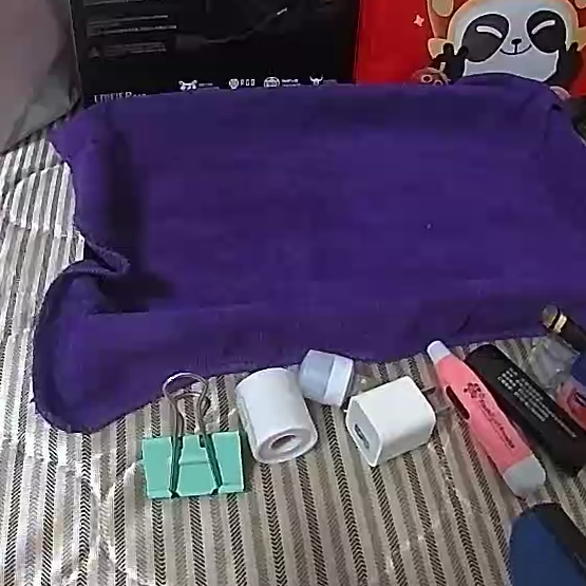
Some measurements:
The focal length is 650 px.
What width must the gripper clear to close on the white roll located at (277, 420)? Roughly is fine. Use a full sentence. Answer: A grasp on the white roll located at (277, 420) requires a jaw opening of about 3 cm.
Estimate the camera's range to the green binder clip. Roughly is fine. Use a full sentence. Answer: In camera coordinates, the green binder clip has a depth of 27 cm.
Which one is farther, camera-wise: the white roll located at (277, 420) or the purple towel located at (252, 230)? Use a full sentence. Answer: Between the purple towel located at (252, 230) and the white roll located at (277, 420), the one that lies farther from the camera is the purple towel.
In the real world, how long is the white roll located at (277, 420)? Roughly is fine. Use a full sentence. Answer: The length of the white roll located at (277, 420) is about 4 cm.
